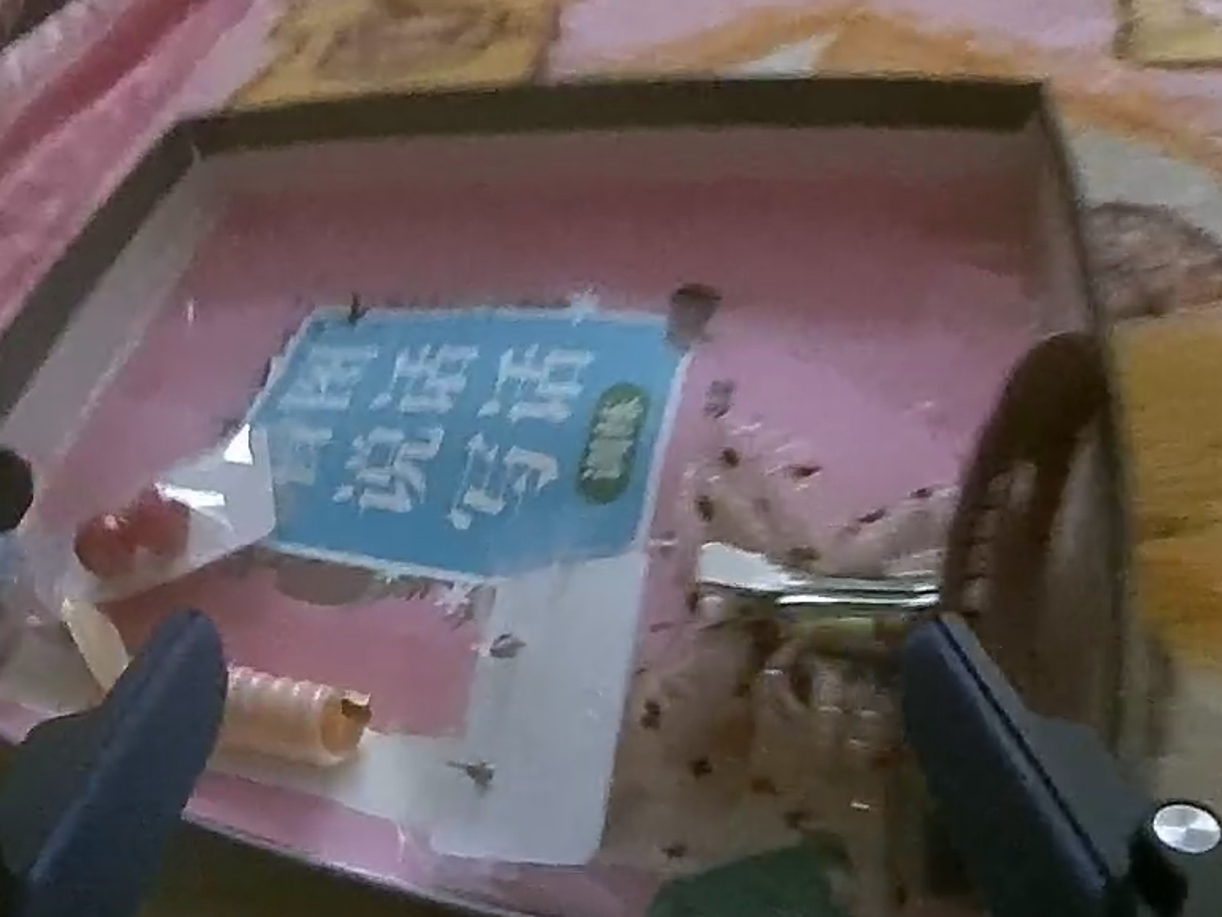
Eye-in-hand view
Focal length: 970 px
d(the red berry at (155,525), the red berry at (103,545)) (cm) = 1.7
